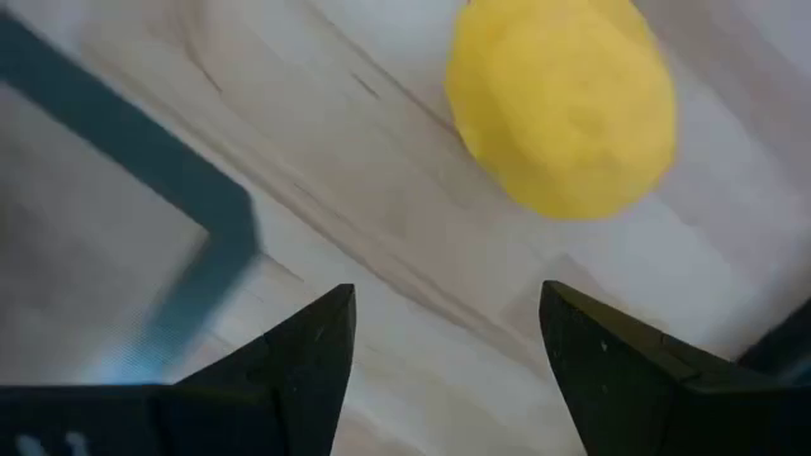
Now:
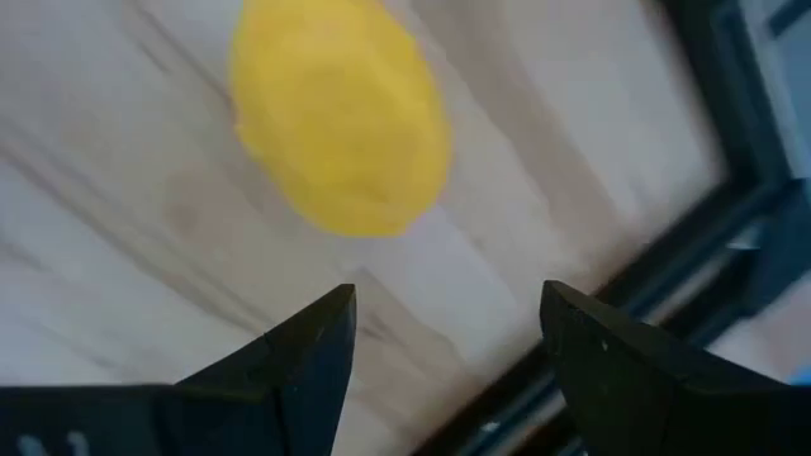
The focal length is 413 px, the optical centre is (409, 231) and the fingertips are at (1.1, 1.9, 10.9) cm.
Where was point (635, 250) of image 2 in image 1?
out of view
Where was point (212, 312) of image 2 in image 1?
[423, 305]
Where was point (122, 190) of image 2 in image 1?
[340, 200]
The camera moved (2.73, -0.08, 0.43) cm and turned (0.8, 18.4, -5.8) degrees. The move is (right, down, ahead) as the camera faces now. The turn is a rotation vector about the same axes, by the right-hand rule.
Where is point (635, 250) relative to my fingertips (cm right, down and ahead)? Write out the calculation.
In image 1: out of view, so can't triangulate
Depth by eye ≈ 23.7 cm
Right of the camera = (x - centre x) × depth / focal length = (635 - 409) × 23.7 / 413 = 13.0 cm
Down from the camera = (y - centre y) × depth / focal length = (250 - 231) × 23.7 / 413 = 1.1 cm
Offset = (right, down, depth) - fingertips = (13.0, 1.1, 23.7) - (1.1, 1.9, 10.9) = (11.9, -0.8, 12.8) cm
Between the fingers? no
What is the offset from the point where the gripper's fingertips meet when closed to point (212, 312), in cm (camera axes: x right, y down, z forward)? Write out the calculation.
In image 1: (423, 305)
Lens distortion: small
Corrected for the turn = (423, 305) rotated by (-0.8, -18.4, 5.8) degrees = (279, 309)
Parallax in x = 279 - 212 = 67 px
Pixels from centre = 279 - 409 = -130 px
Depth = (focal length × move right - pixels from centre × move ahead) / parallax = (413 × 2.73 - (-130) × 0.43) / 67 = (1127.49 - (-55.9)) / 67 = 1183.39 / 67 = 17.7 cm
Right of the camera = (x - centre x) × depth / focal length = (212 - 409) × 17.7 / 413 = -8.4 cm
Down from the camera = (y - centre y) × depth / focal length = (312 - 231) × 17.7 / 413 = 3.5 cm
Offset = (right, down, depth) - fingertips = (-8.4, 3.5, 17.7) - (1.1, 1.9, 10.9) = (-9.5, 1.6, 6.8) cm
Between the fingers? no
